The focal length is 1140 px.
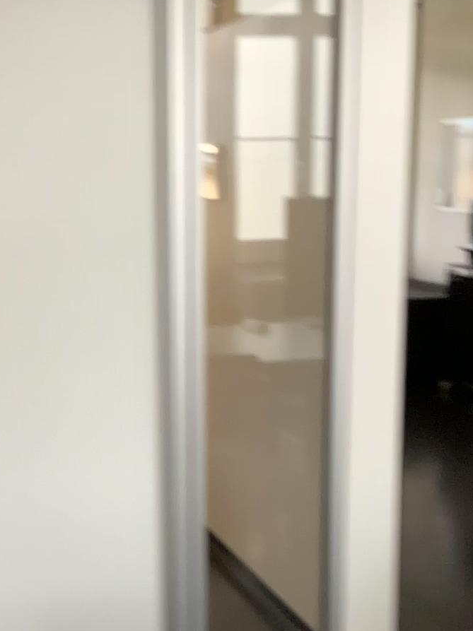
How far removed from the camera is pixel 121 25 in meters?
3.04

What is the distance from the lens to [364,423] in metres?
3.52

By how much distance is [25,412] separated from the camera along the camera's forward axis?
3086mm

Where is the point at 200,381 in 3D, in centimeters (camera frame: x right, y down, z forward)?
(-15, 27, 472)

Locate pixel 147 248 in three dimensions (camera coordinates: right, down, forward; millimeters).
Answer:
(-245, -184, 3142)

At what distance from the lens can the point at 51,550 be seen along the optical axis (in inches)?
124

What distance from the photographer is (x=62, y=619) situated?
319 centimetres

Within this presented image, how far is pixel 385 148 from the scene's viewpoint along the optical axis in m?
3.34

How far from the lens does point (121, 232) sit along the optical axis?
3.12 metres

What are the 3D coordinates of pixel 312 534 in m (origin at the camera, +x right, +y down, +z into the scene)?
(0.26, 0.75, 3.92)

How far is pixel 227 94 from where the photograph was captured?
14.6 ft

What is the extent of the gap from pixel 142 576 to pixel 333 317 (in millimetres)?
1042

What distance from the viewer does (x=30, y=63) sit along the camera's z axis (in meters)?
2.97
